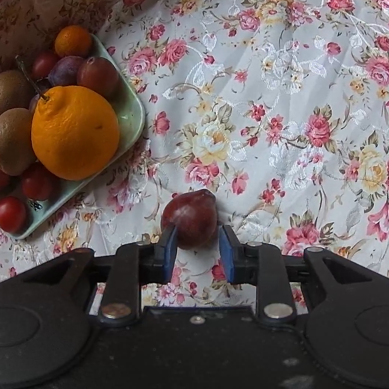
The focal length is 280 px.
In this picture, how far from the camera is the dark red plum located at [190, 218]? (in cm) 14.3 cm.
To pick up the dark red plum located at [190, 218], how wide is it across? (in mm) 31 mm.
